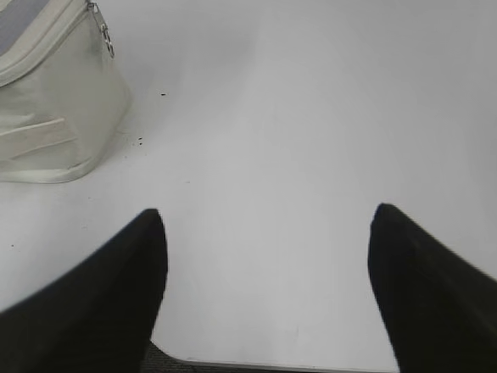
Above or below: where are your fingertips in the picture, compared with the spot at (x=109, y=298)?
In the picture, the fingertips are above the spot at (x=109, y=298).
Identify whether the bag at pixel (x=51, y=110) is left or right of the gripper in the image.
Left.
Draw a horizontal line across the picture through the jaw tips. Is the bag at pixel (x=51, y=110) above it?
Yes.
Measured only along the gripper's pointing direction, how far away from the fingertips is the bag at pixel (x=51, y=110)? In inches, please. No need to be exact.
The bag at pixel (x=51, y=110) is 8 inches ahead.
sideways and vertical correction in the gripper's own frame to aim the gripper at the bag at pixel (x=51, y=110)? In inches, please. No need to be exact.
It's 6 inches left and 1 inch down in the gripper's frame.
